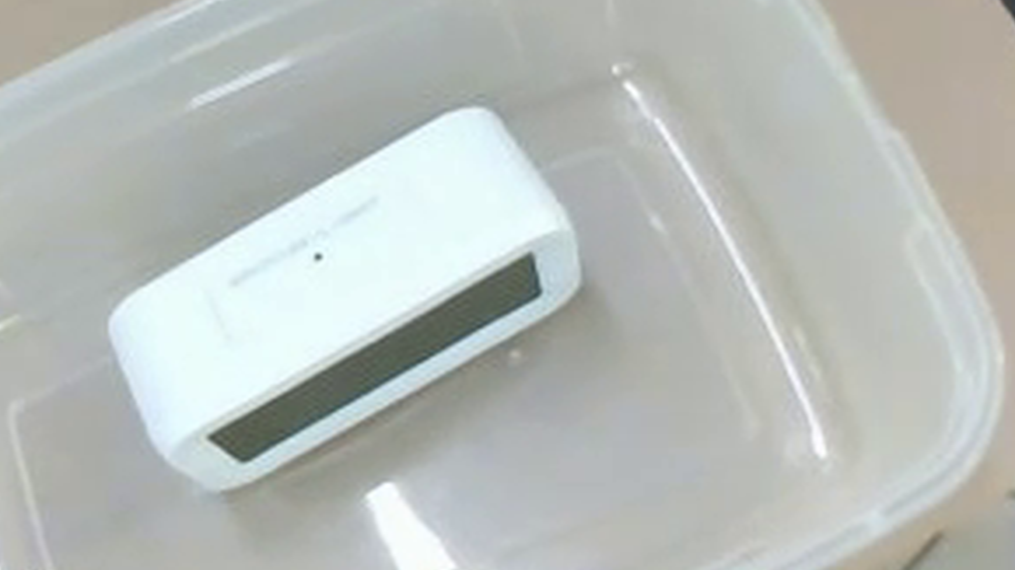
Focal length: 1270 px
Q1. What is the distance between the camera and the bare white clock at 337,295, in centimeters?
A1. Around 35.2 cm.

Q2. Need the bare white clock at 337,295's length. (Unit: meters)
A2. Maybe 0.133 m.

